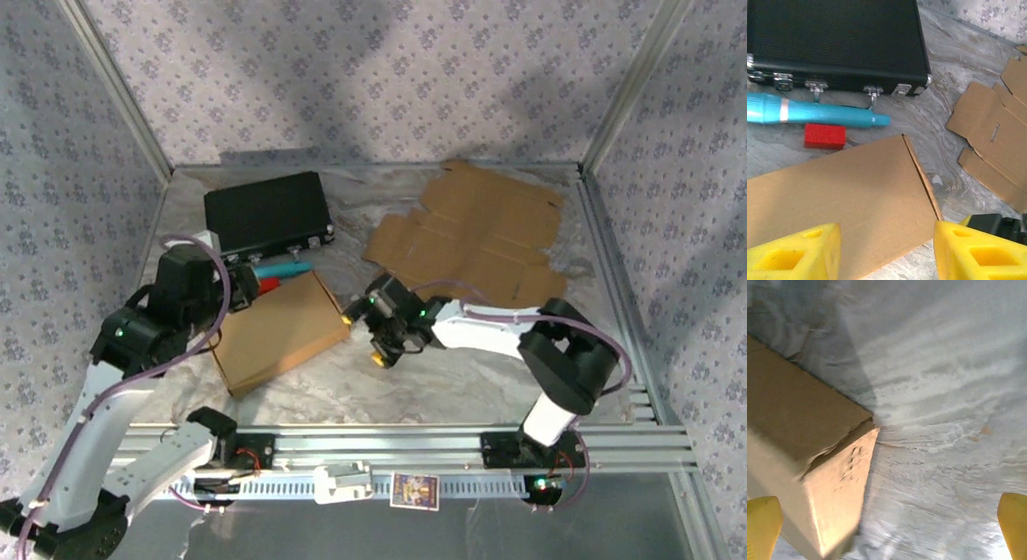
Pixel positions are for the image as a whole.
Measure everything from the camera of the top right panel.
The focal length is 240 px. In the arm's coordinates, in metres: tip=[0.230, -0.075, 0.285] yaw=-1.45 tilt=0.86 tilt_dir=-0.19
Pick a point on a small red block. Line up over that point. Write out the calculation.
Small red block: pixel (824, 136)
Spot straight below the gripper: (820, 235)
Gap right in the picture ≈ -0.009 m
Gap up in the picture ≈ 0.138 m
Picture right, in the arm's axes = (cos(yaw), sin(yaw)) = (cos(-1.45), sin(-1.45)) = (0.121, -0.993)
Picture up, in the arm's axes = (-sin(yaw), cos(yaw)) = (0.993, 0.121)
Move = gap right × picture right + gap up × picture up = -0.009 × (0.121, -0.993) + 0.138 × (0.993, 0.121) = (0.136, 0.026) m
New position = tip + move = (0.230, -0.075) + (0.136, 0.026) = (0.366, -0.049) m
Distance to move = √(0.136² + 0.026²) = 0.138 m
Lined up before the move (within 0.02 m)? 0.138 ≥ 0.02, so no
